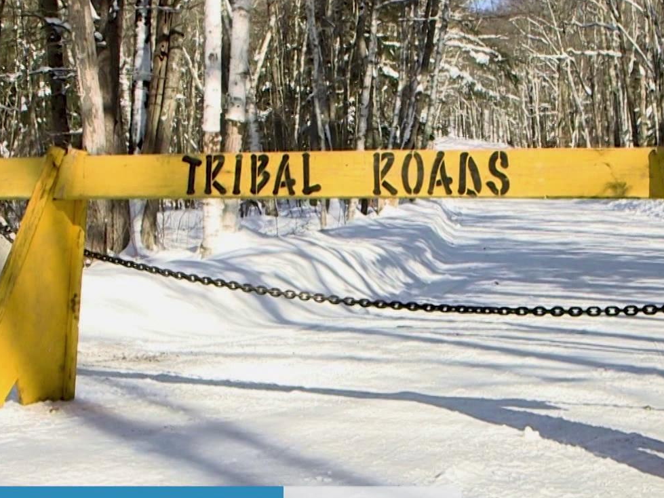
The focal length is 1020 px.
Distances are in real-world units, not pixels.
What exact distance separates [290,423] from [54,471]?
119 centimetres

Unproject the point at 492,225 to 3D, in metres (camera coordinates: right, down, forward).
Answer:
(4.39, -0.64, 27.77)

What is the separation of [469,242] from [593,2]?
1695 centimetres

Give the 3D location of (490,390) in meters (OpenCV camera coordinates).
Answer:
(0.87, 0.78, 5.57)

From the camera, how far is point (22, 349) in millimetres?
4747

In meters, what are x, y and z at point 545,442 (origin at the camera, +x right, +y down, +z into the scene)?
(0.89, 0.80, 4.20)

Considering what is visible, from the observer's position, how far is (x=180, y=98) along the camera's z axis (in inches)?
1707

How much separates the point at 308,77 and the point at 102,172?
33.1 meters

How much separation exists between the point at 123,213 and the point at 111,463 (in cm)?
1045

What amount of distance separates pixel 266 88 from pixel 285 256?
30.7 meters

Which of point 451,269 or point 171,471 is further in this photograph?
point 451,269

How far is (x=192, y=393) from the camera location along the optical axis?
5.33 metres

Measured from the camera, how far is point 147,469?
373 centimetres

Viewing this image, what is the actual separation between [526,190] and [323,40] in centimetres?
2730

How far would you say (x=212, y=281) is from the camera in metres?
4.99

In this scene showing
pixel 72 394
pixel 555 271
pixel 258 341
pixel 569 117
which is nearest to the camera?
pixel 72 394

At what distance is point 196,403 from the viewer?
5066mm

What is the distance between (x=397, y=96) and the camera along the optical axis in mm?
29467

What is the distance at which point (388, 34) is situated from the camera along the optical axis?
36.6 m

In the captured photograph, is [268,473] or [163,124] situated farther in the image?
[163,124]

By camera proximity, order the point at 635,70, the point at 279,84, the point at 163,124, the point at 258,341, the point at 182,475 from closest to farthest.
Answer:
the point at 182,475 → the point at 258,341 → the point at 163,124 → the point at 279,84 → the point at 635,70

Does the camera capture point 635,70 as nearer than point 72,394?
No

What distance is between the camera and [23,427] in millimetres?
4411
